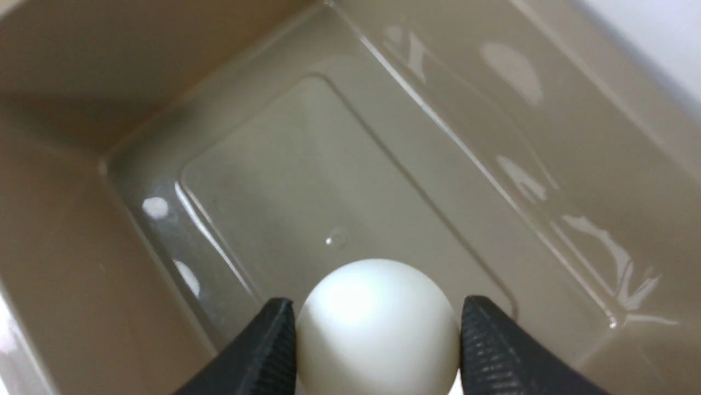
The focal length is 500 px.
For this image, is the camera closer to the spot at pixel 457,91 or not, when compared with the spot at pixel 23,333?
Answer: no
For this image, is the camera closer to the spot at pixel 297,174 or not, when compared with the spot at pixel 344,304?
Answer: no
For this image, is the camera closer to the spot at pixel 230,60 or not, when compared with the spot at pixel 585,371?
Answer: no
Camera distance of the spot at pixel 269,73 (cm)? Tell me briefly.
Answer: It's roughly 28.4 centimetres from the lens.
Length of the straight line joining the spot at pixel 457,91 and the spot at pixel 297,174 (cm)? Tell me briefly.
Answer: Just about 9.4 centimetres.
